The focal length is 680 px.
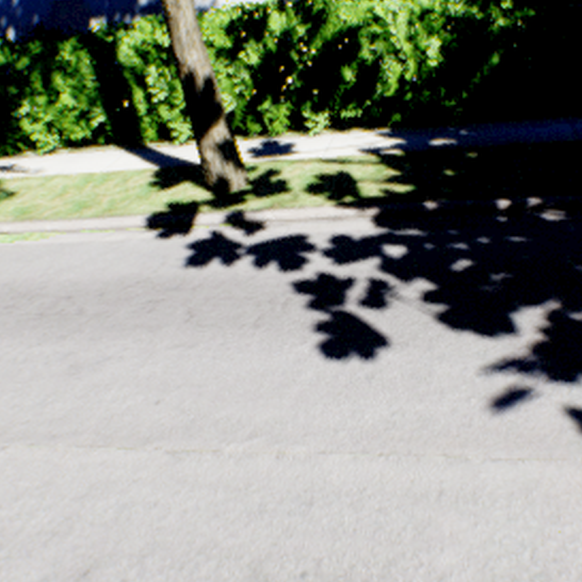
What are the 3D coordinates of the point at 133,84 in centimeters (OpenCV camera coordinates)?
(-283, -380, 1282)

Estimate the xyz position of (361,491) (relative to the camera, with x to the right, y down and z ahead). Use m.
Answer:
(0.55, 1.51, 5.12)

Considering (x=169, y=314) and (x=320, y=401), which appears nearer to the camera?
(x=320, y=401)

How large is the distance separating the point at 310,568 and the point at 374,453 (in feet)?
3.64

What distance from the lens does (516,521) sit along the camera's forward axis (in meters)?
4.61

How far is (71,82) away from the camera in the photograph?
42.5ft

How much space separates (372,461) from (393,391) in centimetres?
86

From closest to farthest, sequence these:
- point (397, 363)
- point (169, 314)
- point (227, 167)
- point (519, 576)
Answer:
point (519, 576) → point (397, 363) → point (169, 314) → point (227, 167)

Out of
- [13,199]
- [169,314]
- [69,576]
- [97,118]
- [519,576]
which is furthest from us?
[97,118]

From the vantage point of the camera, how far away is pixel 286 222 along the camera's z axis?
949cm

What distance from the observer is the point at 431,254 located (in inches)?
315

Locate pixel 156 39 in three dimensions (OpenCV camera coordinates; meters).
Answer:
(-2.28, -4.38, 12.12)

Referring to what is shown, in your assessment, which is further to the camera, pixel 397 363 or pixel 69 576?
pixel 397 363

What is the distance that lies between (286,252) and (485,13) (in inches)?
209

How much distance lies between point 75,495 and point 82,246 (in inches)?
197

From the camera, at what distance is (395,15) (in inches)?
429

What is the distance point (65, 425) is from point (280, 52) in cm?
774

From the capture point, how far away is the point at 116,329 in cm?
782

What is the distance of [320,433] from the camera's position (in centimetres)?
574

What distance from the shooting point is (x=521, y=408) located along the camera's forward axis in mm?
5521

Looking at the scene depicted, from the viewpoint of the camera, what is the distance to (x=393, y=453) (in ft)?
17.7

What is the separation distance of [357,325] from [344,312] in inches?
11.9

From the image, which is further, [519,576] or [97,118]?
[97,118]
